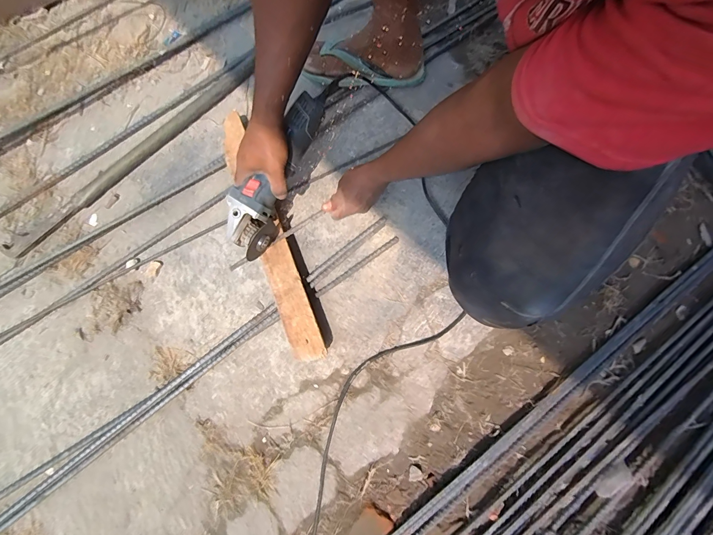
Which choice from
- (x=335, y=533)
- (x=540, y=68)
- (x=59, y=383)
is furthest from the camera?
(x=59, y=383)

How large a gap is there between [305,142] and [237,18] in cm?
44.1

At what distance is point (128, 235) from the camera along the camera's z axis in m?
0.67

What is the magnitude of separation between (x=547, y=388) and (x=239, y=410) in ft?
1.85

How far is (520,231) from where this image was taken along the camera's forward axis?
0.31 meters

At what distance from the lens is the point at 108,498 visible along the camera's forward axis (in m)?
0.59

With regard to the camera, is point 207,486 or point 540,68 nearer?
point 540,68

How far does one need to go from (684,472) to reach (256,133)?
0.93 meters

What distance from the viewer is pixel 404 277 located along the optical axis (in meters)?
0.65

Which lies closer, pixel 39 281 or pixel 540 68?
pixel 540 68

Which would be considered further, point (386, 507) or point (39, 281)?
point (39, 281)

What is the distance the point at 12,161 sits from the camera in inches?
27.72

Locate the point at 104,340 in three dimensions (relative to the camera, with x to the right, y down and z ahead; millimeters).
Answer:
(-477, 137, 638)

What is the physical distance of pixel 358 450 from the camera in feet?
1.94

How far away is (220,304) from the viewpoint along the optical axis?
2.114ft

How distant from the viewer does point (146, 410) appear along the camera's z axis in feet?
1.94

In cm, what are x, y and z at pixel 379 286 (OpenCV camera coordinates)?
(4.5, 3.7, 65.3)

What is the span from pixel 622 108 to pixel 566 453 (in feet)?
1.98

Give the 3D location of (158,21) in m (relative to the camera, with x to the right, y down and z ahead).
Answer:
(-0.444, -0.551, 0.757)

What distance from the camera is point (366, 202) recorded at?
593mm

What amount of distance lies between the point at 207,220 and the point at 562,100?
61.7 centimetres

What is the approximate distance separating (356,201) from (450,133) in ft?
0.77

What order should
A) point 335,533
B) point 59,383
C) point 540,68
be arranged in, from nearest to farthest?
1. point 540,68
2. point 335,533
3. point 59,383
